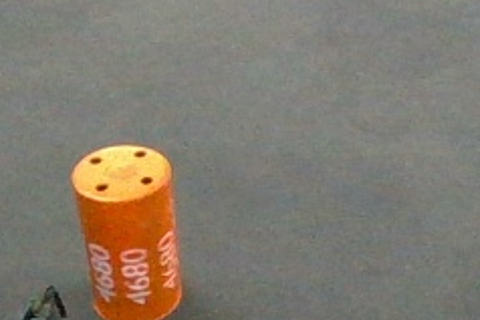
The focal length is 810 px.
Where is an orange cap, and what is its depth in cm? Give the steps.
Position in the image: (124, 192)
Endpoints: (85, 241), (173, 231)
Apparent size = √((173 - 85)² + (241 - 231)²) = 89 px
Actual size ≈ 4.1 cm
Depth = focal length · actual size / apparent size = 810 · 4.1 / 89 = 37.3 cm
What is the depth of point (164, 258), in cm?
39.0
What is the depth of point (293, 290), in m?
0.428
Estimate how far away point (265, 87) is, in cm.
63.4
